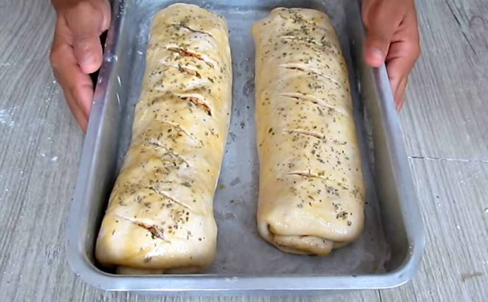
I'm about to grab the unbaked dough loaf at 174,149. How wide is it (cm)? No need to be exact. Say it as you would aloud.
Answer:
nine centimetres
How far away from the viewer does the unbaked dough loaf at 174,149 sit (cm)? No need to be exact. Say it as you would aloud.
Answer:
seventy-eight centimetres
